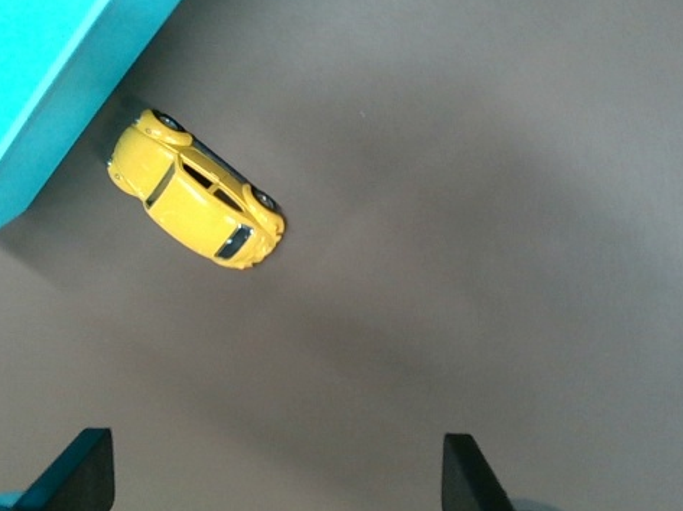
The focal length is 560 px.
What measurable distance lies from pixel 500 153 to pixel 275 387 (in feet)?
0.678

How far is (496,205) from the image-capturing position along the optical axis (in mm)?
319

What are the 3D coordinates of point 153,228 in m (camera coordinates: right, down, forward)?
(-0.117, -0.017, 0.343)

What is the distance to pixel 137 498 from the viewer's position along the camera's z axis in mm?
424

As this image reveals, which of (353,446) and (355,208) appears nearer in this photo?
(355,208)

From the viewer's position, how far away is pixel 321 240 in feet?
1.102

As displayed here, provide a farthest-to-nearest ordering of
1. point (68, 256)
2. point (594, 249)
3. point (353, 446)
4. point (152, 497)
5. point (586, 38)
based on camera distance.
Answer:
point (152, 497)
point (353, 446)
point (68, 256)
point (594, 249)
point (586, 38)

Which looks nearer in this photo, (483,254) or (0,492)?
(483,254)

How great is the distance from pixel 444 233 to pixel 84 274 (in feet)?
0.756

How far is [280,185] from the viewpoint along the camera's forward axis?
326 mm

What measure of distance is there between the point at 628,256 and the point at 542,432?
0.424 feet

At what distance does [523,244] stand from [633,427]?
0.149 meters

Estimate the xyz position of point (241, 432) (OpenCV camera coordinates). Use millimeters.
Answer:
(-71, 125, 392)

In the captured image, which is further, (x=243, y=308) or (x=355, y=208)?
(x=243, y=308)

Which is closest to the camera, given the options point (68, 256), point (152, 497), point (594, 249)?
point (594, 249)

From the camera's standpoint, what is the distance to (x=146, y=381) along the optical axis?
1.256 feet

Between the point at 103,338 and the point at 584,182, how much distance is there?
1.038 feet

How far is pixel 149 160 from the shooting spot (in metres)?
0.300

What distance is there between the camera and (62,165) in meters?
0.333

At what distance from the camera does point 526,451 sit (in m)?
0.379

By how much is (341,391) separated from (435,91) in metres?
0.199

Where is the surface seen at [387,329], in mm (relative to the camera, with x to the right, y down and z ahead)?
(29, 47, 353)

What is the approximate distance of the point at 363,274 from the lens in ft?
1.122
